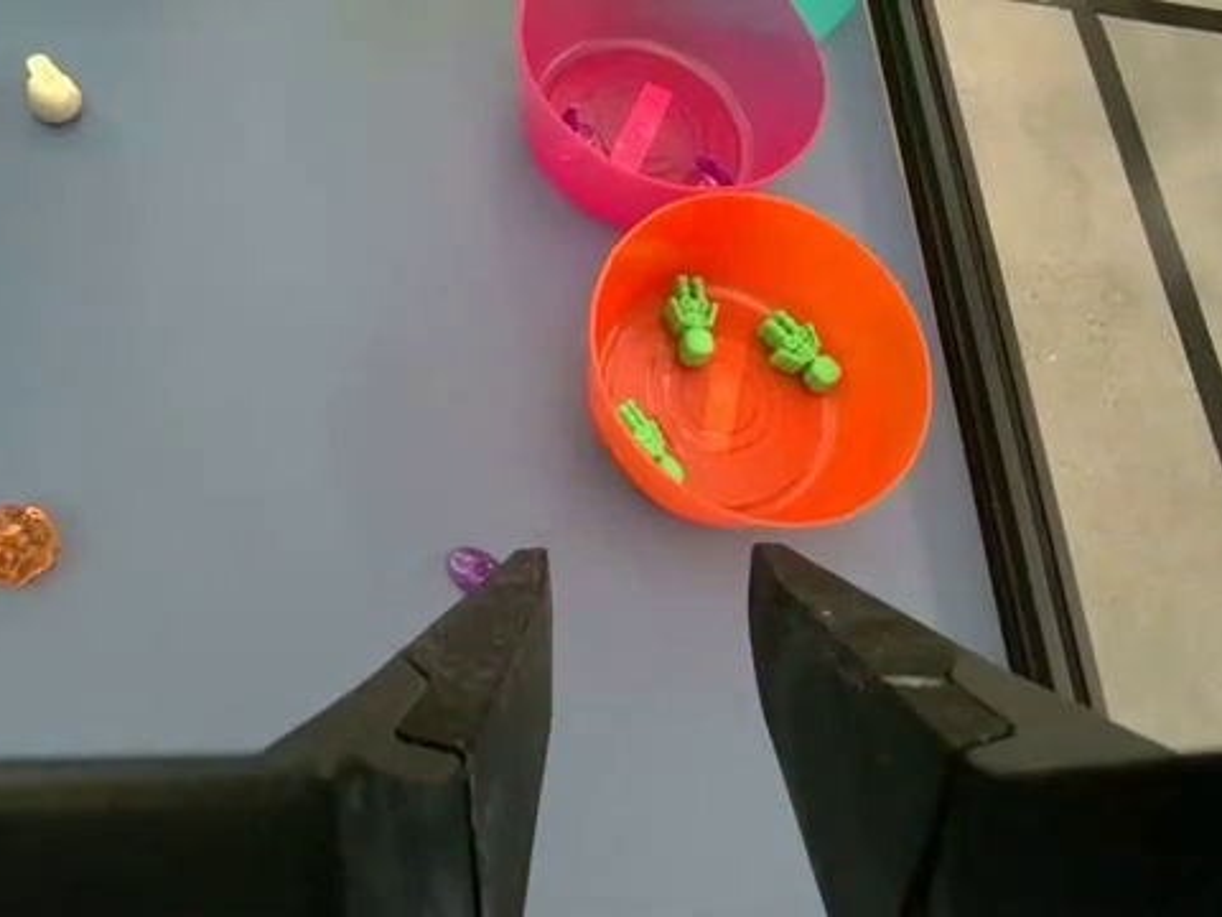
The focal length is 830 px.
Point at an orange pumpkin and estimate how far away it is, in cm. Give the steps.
Location: (6, 541)
Edges: (10, 505), (10, 587)
Size in pixels = 587 − 505 = 82 px
Real size ≈ 2.4 cm
Distance from the camera = focal length × real size / size in pixels = 830 × 2.4 / 82 = 24.3 cm
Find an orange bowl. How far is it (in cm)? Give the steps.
Location: (759, 370)
Edges: (589, 359), (927, 359)
Size in pixels = 927 − 589 = 338 px
Real size ≈ 11.5 cm
Distance from the camera = focal length × real size / size in pixels = 830 × 11.5 / 338 = 28.2 cm
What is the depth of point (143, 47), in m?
0.303
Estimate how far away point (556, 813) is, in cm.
25.0
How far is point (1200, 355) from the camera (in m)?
1.468
